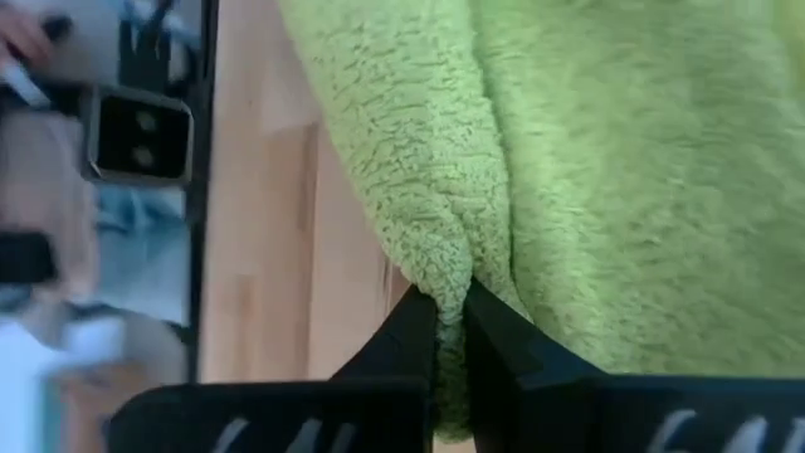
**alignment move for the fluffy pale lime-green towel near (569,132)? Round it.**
3 centimeters to the right; 4 centimeters up

